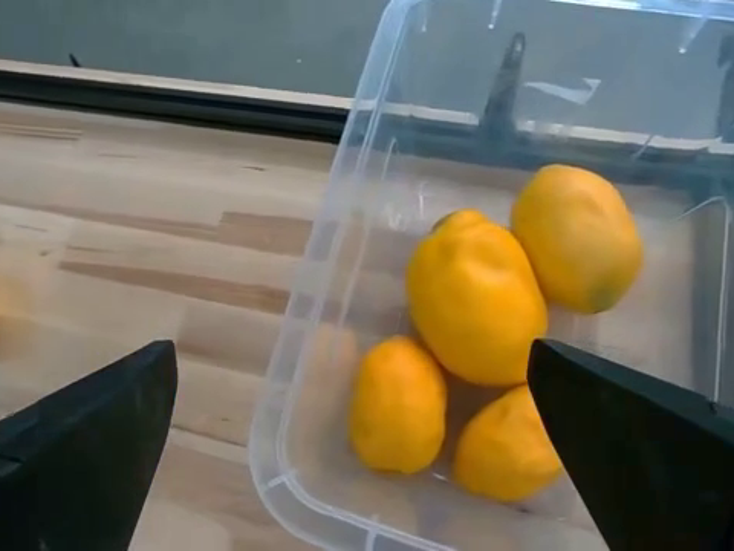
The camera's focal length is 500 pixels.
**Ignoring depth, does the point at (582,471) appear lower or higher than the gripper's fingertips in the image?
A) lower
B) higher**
A)

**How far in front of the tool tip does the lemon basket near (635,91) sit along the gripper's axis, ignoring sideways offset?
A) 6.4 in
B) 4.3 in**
A)

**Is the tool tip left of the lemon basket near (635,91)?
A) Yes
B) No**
A)

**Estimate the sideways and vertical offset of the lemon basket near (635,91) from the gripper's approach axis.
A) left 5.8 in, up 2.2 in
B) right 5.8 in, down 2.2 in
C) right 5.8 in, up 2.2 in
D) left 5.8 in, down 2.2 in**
C)

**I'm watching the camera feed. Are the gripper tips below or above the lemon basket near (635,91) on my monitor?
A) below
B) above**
A)

